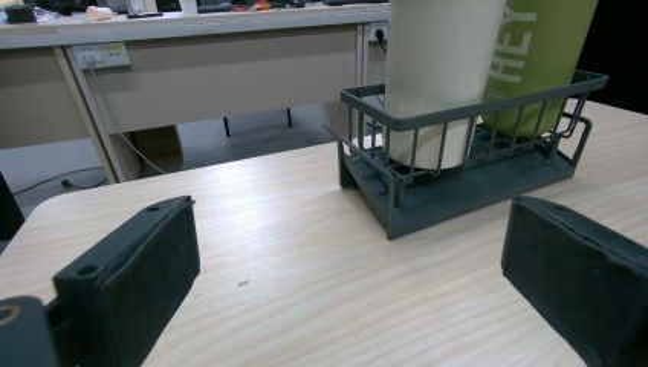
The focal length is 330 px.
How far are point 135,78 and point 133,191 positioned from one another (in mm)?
1152

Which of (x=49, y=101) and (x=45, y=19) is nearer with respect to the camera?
(x=49, y=101)

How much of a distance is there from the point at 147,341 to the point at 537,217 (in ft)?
0.299

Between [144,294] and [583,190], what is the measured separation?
1.325 feet

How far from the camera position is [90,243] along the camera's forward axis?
0.946 feet

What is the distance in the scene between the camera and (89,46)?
1.180m

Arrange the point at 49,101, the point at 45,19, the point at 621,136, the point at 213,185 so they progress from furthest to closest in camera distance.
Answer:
the point at 45,19 → the point at 49,101 → the point at 621,136 → the point at 213,185

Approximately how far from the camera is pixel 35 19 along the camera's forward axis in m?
1.298

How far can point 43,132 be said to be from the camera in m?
1.269

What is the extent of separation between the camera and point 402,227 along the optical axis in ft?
0.898

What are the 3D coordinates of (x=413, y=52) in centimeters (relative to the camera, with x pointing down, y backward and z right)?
(-9.4, -23.8, 6.4)

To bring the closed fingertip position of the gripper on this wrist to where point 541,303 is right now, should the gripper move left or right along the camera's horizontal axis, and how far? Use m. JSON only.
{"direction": "right", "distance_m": 0.041}

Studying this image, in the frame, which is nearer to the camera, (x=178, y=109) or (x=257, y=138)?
(x=178, y=109)

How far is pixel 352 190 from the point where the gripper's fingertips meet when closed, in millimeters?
238

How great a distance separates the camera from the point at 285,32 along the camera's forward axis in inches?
55.63

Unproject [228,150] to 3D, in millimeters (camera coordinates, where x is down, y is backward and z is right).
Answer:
(-194, -1950, -561)

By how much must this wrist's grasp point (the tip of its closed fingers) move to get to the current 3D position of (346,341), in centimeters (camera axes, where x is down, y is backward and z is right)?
(8.9, -8.7, 0.4)

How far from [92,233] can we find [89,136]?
4.242ft

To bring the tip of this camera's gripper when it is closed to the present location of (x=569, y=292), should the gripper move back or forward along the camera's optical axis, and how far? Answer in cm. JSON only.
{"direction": "back", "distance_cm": 4.5}

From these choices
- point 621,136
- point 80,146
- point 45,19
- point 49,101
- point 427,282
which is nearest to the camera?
point 427,282

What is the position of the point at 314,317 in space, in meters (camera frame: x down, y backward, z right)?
(0.087, -0.216, -0.006)

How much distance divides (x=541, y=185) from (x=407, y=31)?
0.219 meters

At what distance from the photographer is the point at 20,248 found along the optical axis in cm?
29.0

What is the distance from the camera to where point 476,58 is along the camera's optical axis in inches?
9.29

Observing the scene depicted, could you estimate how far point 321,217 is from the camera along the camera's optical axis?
310 mm

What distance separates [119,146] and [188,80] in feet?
1.489

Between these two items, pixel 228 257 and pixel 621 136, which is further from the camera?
pixel 621 136
